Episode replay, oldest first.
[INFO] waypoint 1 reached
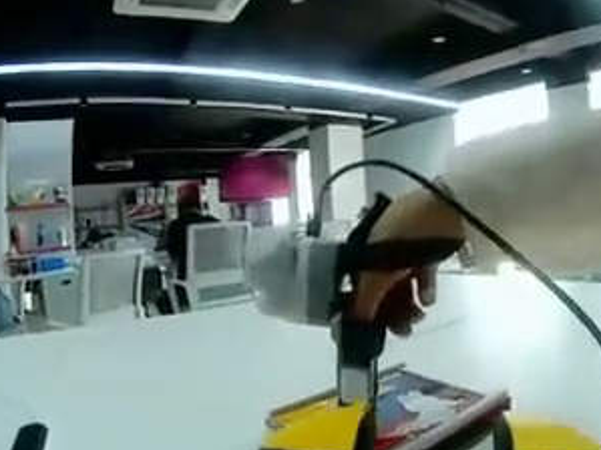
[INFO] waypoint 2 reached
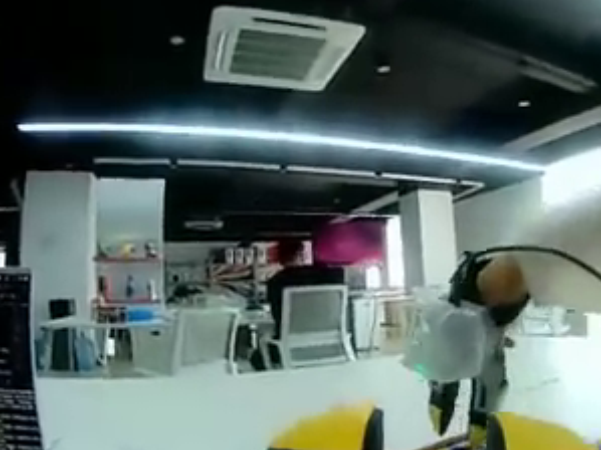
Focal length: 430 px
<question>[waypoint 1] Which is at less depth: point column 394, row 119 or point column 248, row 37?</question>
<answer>Point column 248, row 37.</answer>
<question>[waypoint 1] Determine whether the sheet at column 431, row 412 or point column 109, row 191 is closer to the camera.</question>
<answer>The sheet at column 431, row 412.</answer>
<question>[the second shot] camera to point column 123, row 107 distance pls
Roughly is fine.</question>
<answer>~11 feet.</answer>
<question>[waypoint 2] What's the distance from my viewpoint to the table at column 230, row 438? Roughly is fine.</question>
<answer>~2 feet.</answer>
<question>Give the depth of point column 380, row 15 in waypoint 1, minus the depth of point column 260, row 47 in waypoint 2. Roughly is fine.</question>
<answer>2 feet.</answer>
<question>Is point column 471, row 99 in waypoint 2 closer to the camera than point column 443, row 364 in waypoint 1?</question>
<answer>No.</answer>
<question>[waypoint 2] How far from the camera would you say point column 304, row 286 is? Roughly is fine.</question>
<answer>~9 feet.</answer>
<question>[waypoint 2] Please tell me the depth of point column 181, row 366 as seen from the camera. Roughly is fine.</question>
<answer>~7 feet.</answer>
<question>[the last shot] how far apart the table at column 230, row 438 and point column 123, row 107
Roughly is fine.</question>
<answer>~12 feet.</answer>
